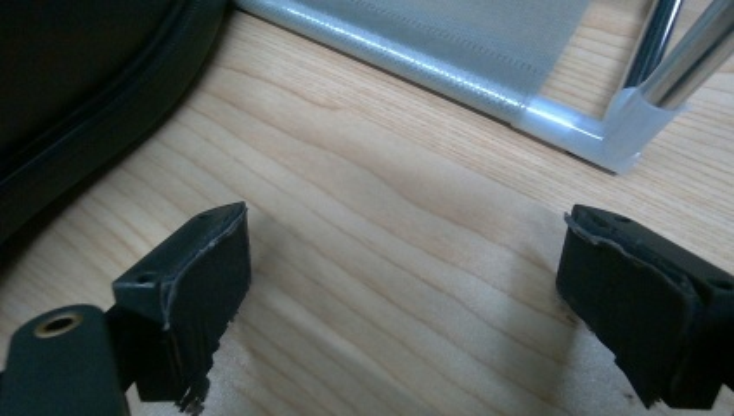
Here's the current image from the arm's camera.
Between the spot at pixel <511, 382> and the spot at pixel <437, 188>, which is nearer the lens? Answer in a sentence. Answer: In this photo, of the spot at pixel <437, 188> and the spot at pixel <511, 382>, the one closer to the camera is the spot at pixel <511, 382>.
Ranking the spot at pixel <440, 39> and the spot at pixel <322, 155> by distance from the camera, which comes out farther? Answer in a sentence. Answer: Comparing the spot at pixel <322, 155> and the spot at pixel <440, 39>, the more distant object is the spot at pixel <440, 39>.
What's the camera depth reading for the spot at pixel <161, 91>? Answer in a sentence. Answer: Judging by eye, the spot at pixel <161, 91> is 4.8 inches from the camera.
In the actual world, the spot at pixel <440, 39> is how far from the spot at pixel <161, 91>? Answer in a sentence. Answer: A straight line from the spot at pixel <440, 39> to the spot at pixel <161, 91> would be 3.9 inches long.
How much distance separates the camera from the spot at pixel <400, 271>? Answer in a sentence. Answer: From the lens, the spot at pixel <400, 271> is about 4.0 inches away.
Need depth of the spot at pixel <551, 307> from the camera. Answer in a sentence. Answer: From where the picture was taken, the spot at pixel <551, 307> is about 3.9 inches away.
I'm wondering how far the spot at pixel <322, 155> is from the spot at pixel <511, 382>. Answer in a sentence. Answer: Taking depth into account, the spot at pixel <511, 382> and the spot at pixel <322, 155> are 3.2 inches apart.
